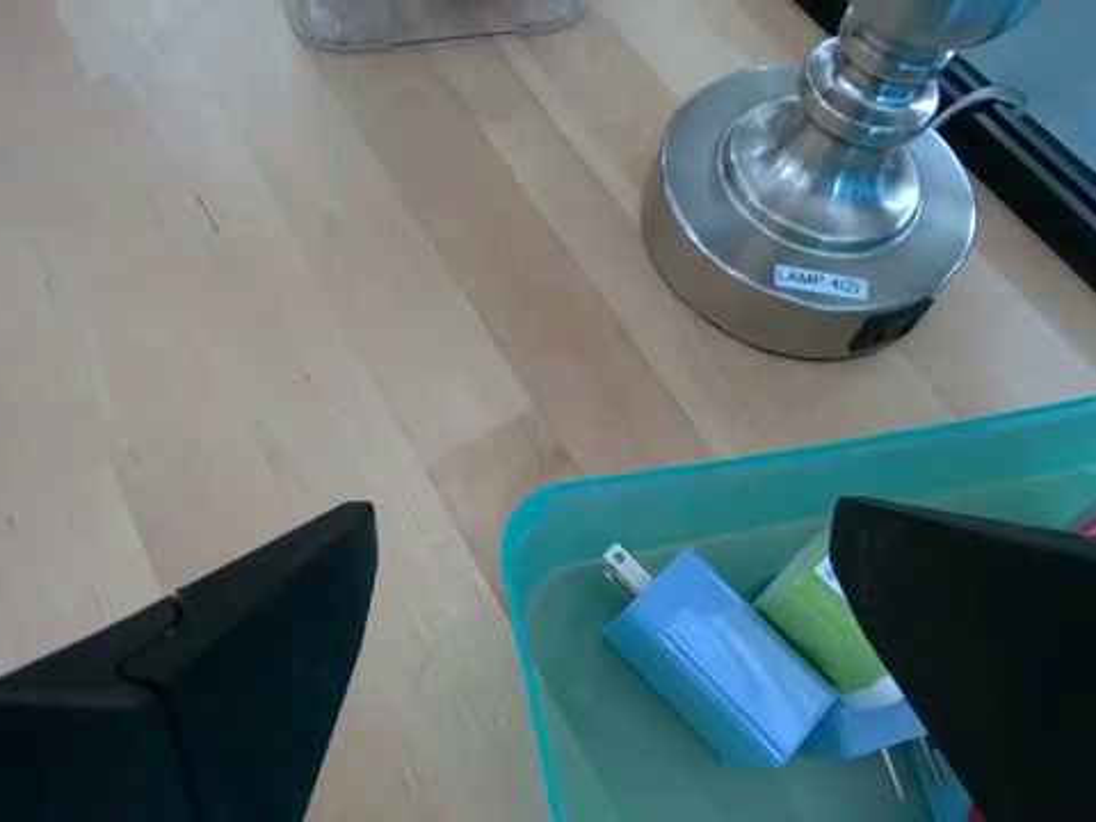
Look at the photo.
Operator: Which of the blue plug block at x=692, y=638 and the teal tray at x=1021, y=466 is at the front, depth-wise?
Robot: The blue plug block
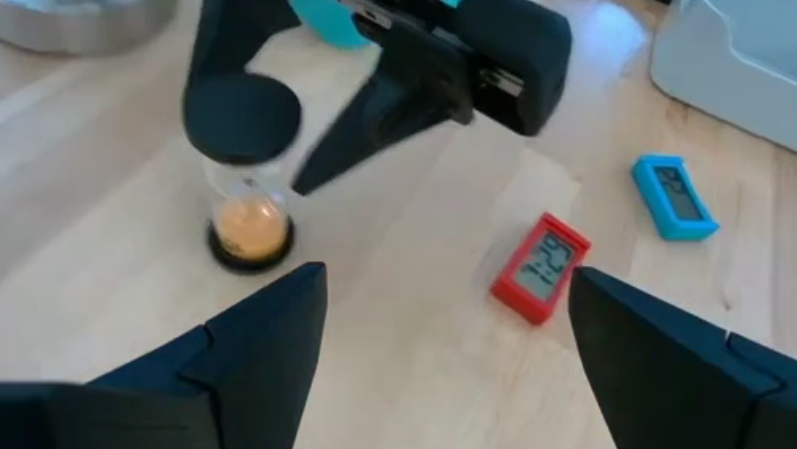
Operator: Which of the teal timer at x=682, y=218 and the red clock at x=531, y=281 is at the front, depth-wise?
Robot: The red clock
